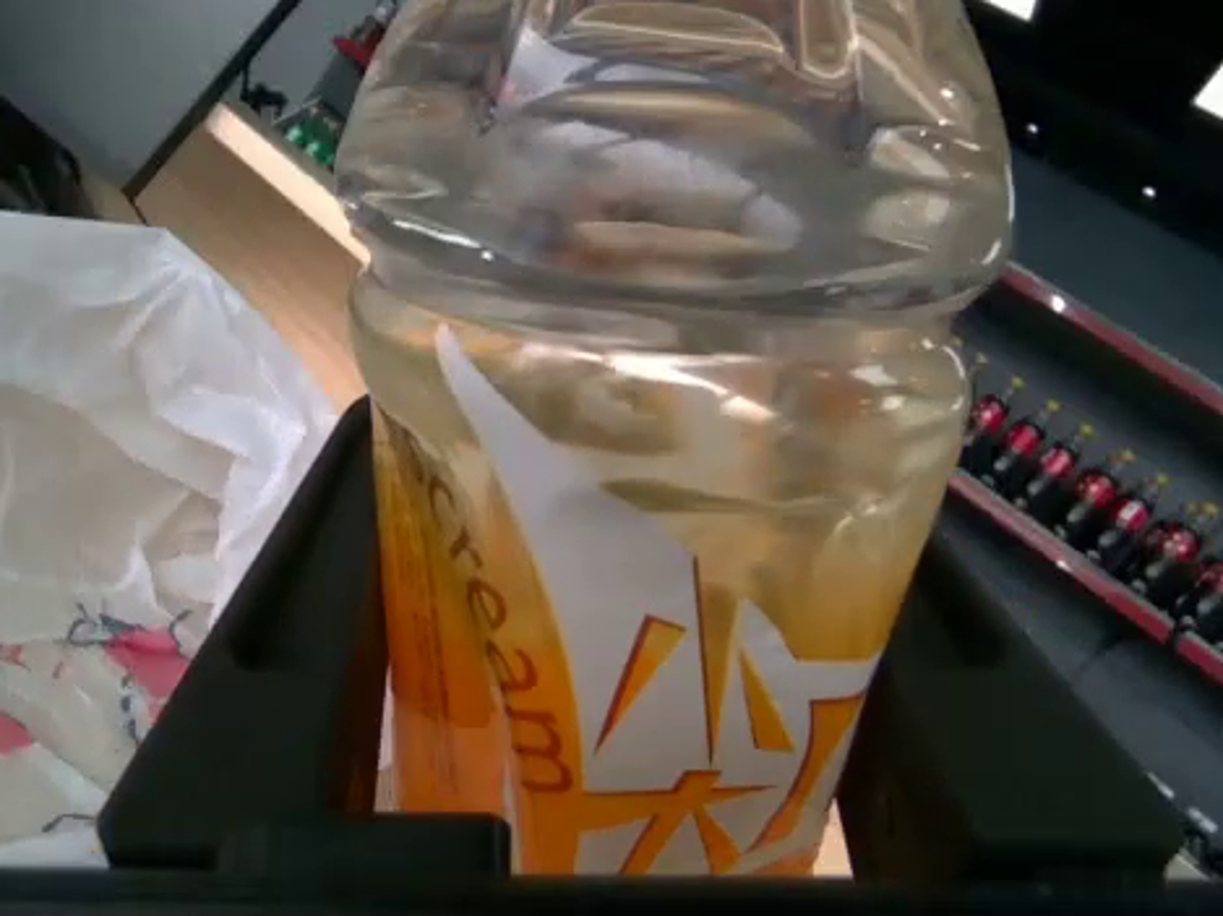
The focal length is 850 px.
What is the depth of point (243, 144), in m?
0.535
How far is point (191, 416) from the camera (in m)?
0.391
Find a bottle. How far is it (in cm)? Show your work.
Pixel: (1096, 486)
Edge pixels: (1069, 542), (1111, 458)
Span in pixels = sqrt((1111 - 1069)^2 + (542 - 458)^2) = 94 px
True span: about 18.8 cm
Distance = focal length * true span / span in pixels = 850 * 18.8 / 94 = 170.0 cm
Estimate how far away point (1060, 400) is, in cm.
174.7
